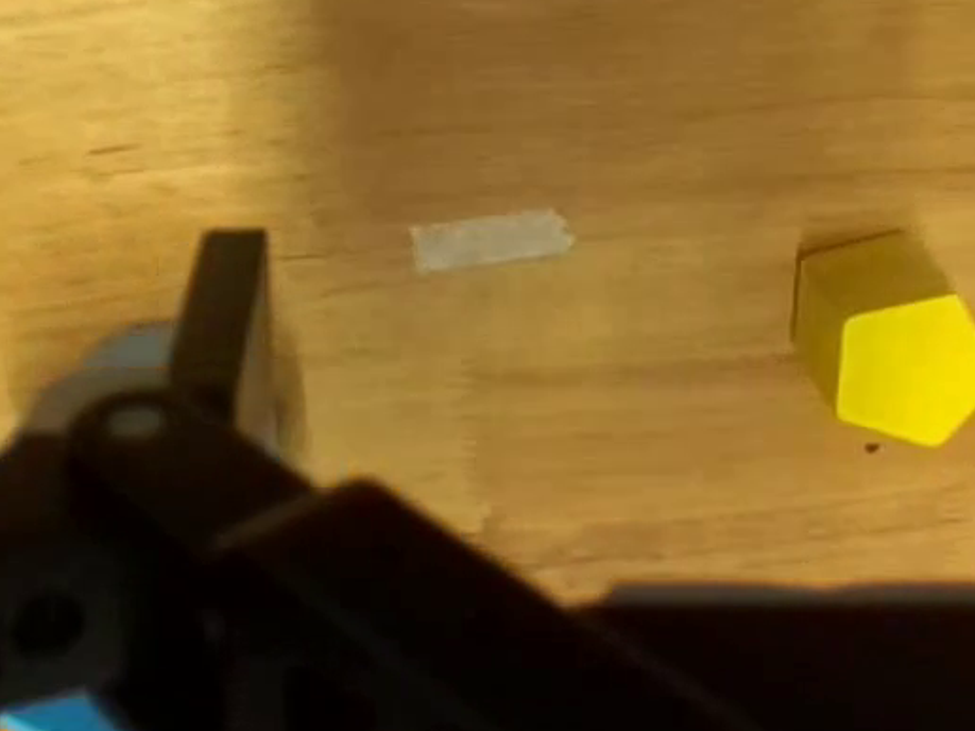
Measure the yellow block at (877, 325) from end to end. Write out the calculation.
Actual size: about 5.3 cm
Edges: (827, 249), (948, 434)
Size in the image = sqrt((948 - 827)^2 + (434 - 249)^2) = 221 px
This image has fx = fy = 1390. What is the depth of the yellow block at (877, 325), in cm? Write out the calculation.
Depth = focal length * actual size / size in the image = 1390 * 5.3 / 221 = 33.3 cm
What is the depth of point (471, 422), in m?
0.37
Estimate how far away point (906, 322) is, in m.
0.33
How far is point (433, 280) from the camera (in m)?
0.36
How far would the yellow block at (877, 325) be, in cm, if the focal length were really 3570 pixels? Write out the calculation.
Depth = focal length * actual size / size in the image = 3570 * 5.3 / 221 = 85.6 cm
